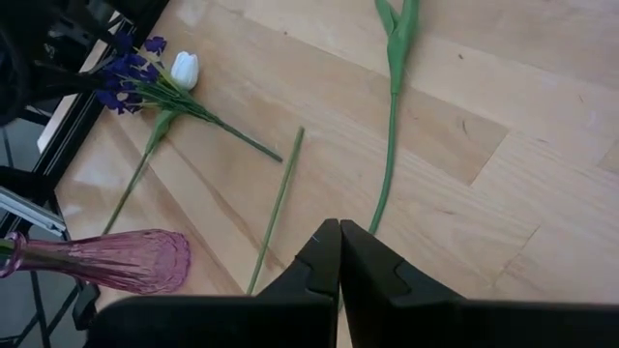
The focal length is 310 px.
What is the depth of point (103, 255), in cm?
28.0
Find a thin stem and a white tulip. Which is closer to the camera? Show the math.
Thin stem: at (302, 130), depth ≈ 30.5 cm
White tulip: at (186, 67), depth ≈ 39.0 cm
Compare the depths: 30.5 < 39.0
Closer to the camera: thin stem
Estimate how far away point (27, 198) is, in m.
0.524
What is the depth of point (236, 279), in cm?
29.8
